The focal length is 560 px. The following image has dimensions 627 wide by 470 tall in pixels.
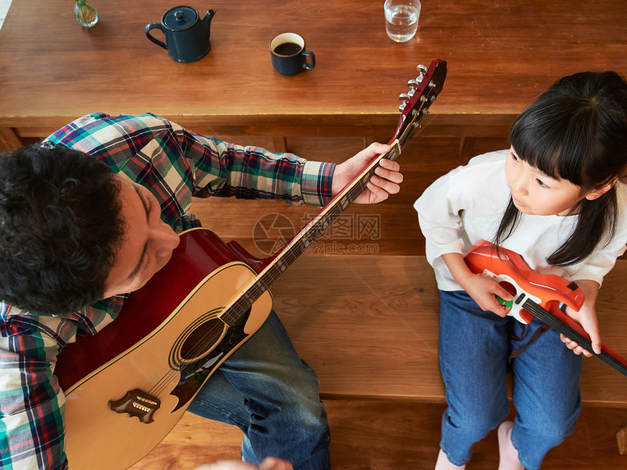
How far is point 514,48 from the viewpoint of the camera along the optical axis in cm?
143

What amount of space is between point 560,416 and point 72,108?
1.39m

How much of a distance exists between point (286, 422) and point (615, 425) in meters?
0.99

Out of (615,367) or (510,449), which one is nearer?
(615,367)

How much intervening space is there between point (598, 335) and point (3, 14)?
268 cm

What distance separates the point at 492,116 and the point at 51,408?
1125 millimetres

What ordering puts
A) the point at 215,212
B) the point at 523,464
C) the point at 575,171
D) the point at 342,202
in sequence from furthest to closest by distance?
the point at 215,212 → the point at 523,464 → the point at 342,202 → the point at 575,171

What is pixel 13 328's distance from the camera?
0.91m

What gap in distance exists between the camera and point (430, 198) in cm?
125

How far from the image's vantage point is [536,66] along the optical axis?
140 centimetres

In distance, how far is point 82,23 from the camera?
61.2 inches

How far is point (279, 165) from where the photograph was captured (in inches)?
50.6

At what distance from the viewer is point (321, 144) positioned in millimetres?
2199

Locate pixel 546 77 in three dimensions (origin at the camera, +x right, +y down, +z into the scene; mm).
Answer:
(580, -393, 1381)

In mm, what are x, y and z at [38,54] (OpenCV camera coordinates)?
(-751, -494, 1525)

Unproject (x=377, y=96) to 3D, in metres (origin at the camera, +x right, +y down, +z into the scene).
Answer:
(0.16, -0.35, 1.39)

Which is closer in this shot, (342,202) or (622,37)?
(342,202)

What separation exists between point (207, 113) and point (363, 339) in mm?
683

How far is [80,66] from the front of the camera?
150cm

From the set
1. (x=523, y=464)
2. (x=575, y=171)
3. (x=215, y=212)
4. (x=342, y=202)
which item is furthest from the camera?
(x=215, y=212)

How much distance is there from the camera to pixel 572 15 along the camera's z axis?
4.87 feet

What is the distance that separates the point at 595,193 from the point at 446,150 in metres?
1.15
